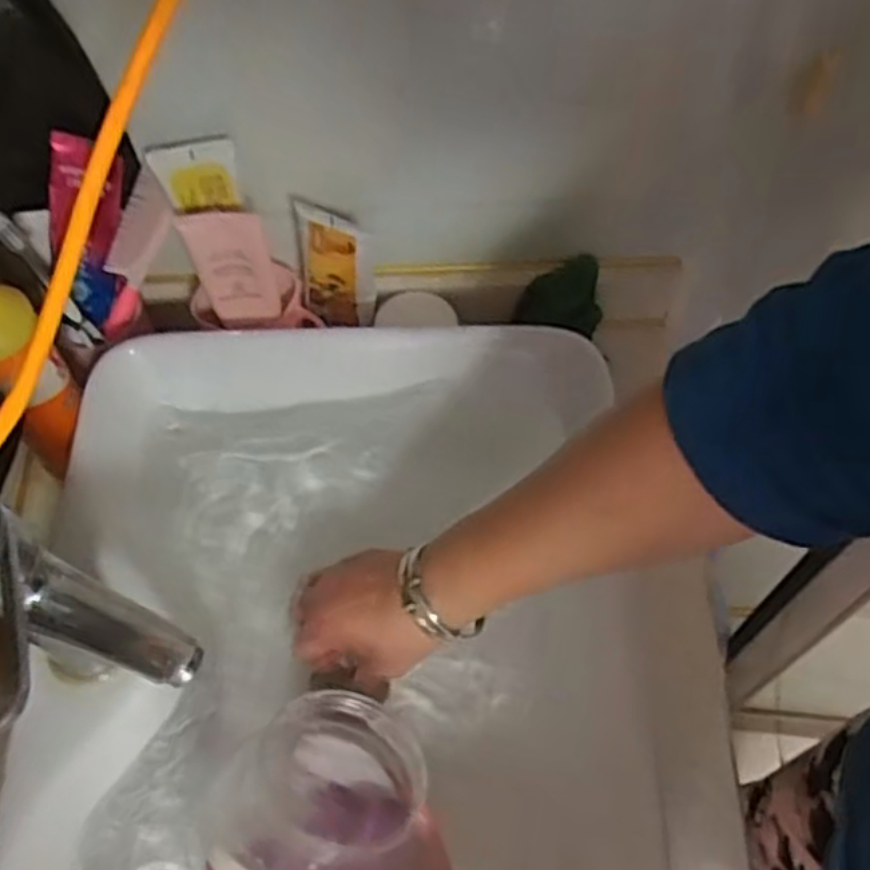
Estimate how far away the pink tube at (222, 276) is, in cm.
57.8
